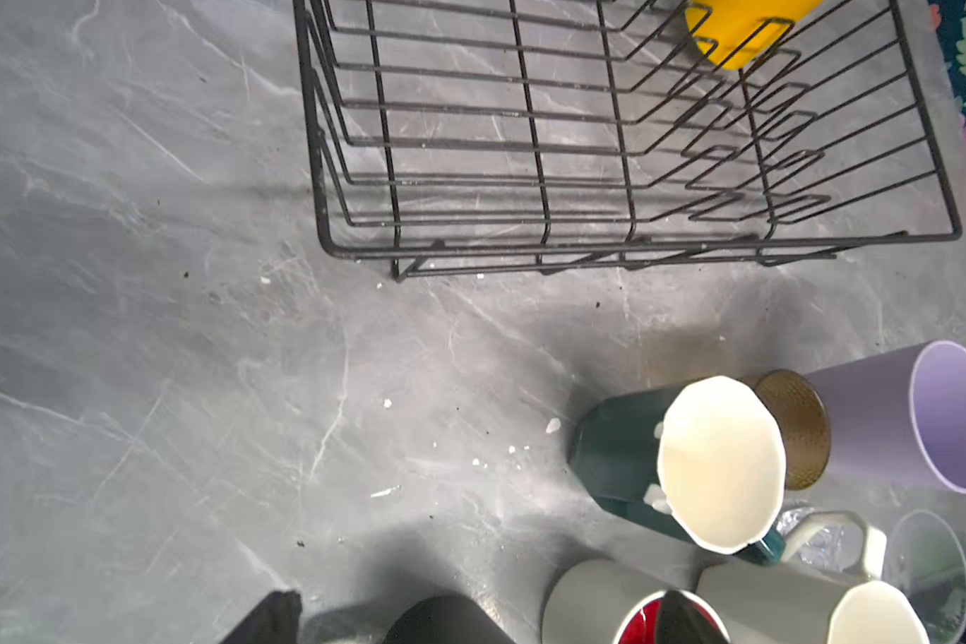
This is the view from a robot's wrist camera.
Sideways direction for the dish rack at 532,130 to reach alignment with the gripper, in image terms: left.
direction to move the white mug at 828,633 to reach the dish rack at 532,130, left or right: left
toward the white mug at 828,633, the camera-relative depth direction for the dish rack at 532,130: closer
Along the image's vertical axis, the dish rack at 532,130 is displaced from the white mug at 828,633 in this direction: up.
